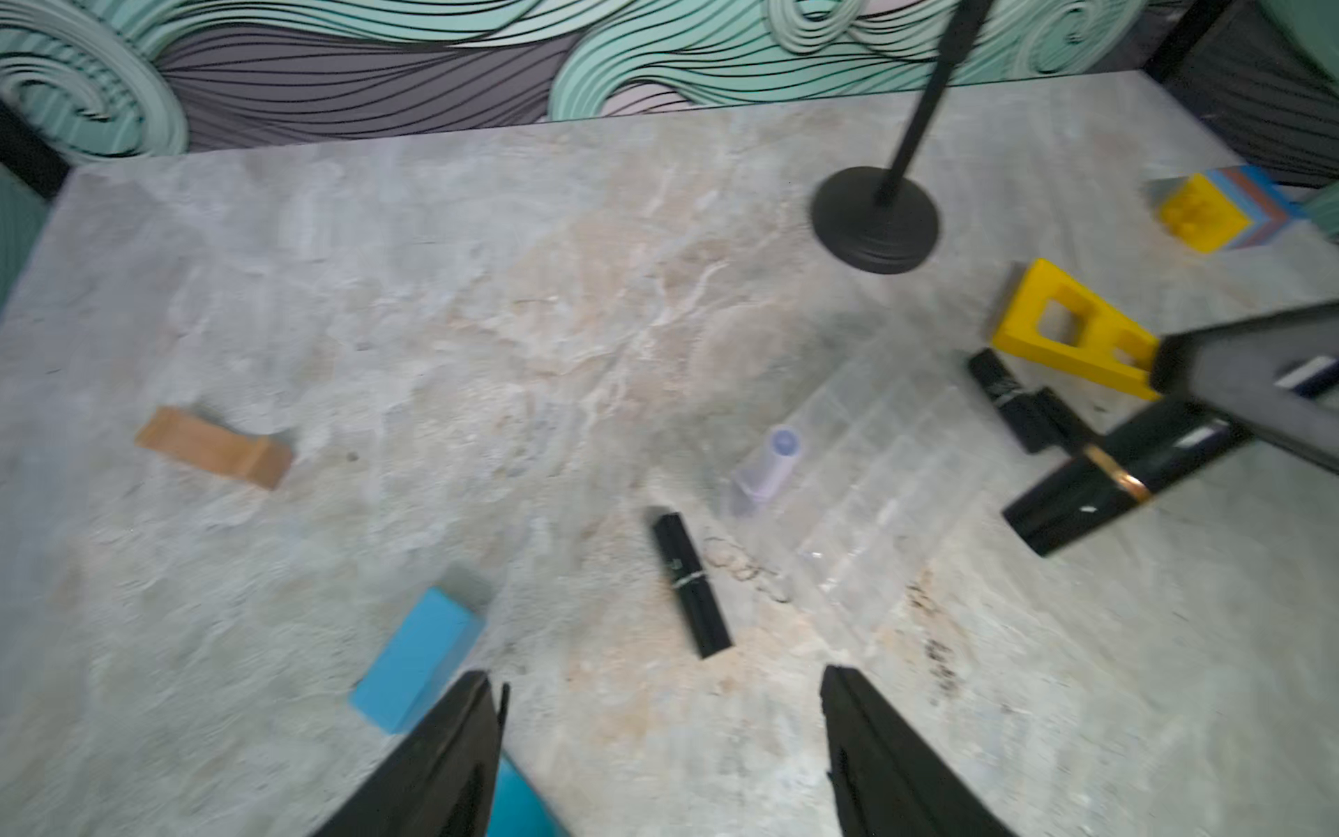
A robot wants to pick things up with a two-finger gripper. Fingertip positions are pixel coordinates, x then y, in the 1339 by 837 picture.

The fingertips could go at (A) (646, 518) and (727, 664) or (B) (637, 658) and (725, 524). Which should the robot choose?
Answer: A

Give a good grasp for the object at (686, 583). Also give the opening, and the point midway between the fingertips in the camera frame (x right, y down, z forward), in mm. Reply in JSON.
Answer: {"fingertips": [[658, 591], [723, 585]], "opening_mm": 38, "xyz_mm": [17, 88, 273]}

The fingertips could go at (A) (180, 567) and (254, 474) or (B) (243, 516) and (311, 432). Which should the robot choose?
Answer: B

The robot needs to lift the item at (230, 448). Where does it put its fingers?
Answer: [[197, 407], [272, 498]]

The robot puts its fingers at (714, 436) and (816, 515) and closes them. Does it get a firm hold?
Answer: Yes

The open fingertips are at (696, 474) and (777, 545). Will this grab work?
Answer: No

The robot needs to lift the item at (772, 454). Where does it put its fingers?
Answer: [[736, 448], [789, 508]]

